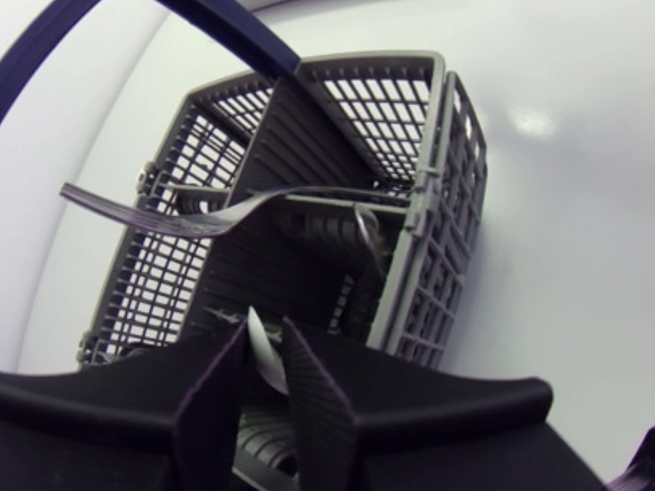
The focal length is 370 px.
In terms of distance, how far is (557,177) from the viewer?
18.8 cm

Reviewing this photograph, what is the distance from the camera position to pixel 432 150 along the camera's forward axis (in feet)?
0.363

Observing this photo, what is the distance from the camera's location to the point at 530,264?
0.603 feet

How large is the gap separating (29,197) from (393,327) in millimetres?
681

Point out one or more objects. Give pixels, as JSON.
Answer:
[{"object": "fork", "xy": [171, 219]}]

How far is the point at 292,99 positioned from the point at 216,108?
0.203 ft

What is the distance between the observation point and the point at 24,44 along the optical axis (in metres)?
0.058

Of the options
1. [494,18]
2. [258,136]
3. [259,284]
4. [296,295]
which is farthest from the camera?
[494,18]

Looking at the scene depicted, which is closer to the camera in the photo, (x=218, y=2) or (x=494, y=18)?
(x=218, y=2)

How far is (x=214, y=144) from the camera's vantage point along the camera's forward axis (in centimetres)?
21.1

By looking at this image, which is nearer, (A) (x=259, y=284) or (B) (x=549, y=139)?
(A) (x=259, y=284)

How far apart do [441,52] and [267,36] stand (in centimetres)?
18.4

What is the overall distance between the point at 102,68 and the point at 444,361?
75.9cm

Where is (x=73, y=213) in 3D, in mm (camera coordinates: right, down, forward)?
(-433, -54, 515)

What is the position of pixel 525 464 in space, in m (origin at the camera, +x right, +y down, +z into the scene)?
(0.028, 0.029, 0.037)

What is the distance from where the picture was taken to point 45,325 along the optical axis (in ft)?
1.474

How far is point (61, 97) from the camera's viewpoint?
0.509m

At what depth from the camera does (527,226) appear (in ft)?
0.626
